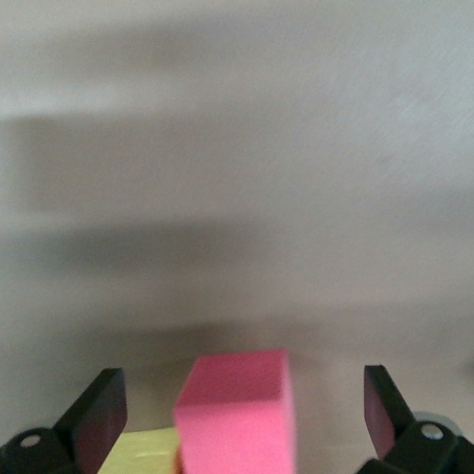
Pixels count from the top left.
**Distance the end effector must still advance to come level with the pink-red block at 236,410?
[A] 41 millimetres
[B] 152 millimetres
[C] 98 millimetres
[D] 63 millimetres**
[A] 41 millimetres

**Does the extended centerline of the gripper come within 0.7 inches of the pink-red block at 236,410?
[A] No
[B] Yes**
[A] No

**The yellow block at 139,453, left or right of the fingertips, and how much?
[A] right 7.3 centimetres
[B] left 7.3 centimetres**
[B] left 7.3 centimetres

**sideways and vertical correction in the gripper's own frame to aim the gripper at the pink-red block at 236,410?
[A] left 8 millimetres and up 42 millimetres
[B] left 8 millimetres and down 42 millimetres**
[B] left 8 millimetres and down 42 millimetres

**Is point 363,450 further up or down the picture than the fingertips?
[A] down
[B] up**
[A] down

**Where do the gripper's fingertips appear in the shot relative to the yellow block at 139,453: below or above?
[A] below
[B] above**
[B] above

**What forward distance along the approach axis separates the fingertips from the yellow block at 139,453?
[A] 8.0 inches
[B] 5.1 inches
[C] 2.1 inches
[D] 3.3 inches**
[D] 3.3 inches

